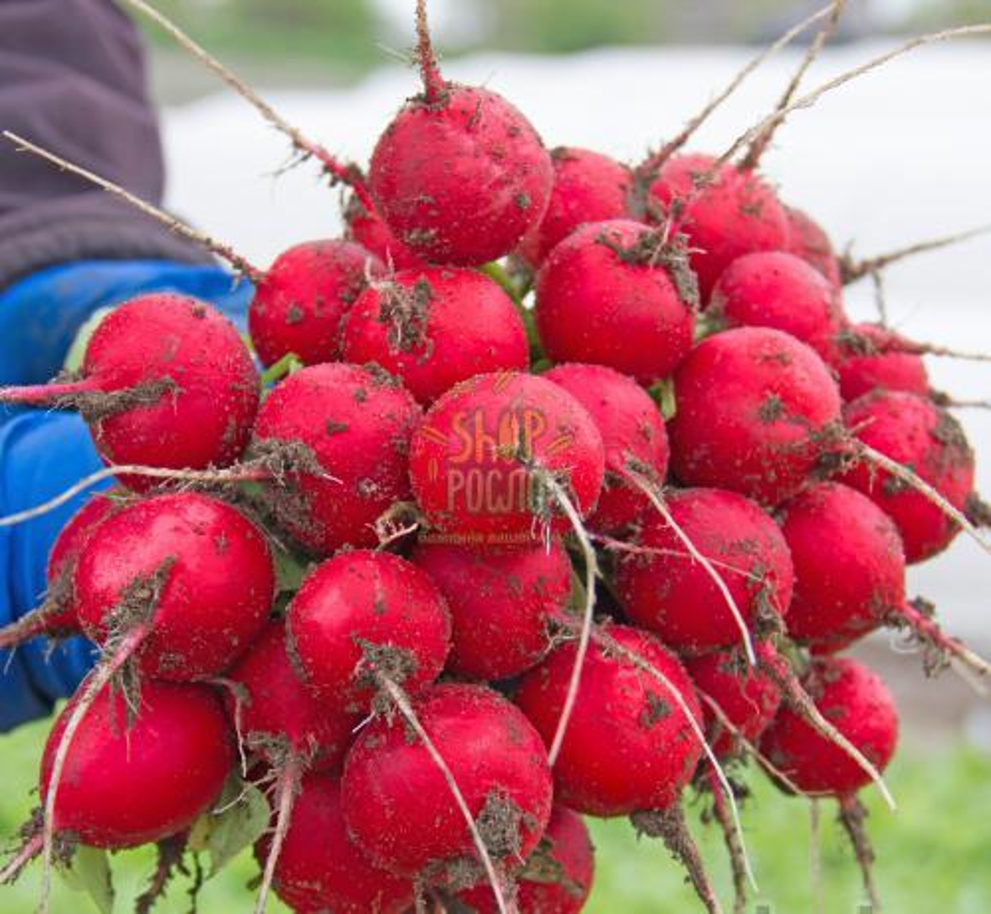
As for the red radish at pixel column 284, row 732 and point column 762, row 193, the farther away is point column 762, row 193.
As the crow flies, the red radish at pixel column 284, row 732 to point column 397, row 470 is 5.0 cm.
From the lens, the green radish leaf at pixel column 230, row 823 is about 35.0 cm away.
The photo places the radish root at pixel column 585, row 611 at a depth of 33.3 cm.
